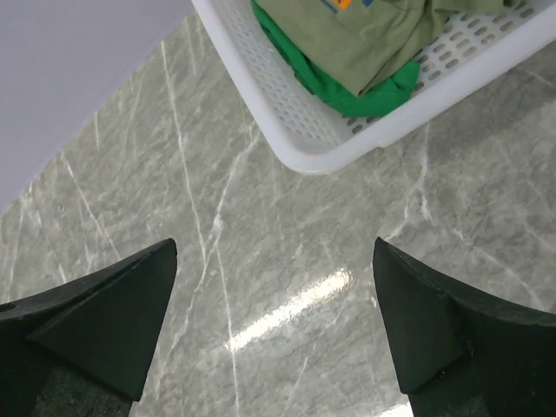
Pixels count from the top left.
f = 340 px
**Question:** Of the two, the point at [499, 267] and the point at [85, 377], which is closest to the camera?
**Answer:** The point at [85, 377].

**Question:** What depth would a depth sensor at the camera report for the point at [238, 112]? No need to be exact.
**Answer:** Around 39 cm.

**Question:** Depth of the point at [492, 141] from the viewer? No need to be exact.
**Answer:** Around 28 cm.

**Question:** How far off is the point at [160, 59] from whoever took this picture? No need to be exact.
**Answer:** Around 46 cm.

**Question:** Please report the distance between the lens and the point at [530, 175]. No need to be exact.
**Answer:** Around 26 cm.

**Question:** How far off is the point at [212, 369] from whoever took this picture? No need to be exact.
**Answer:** Around 36 cm.

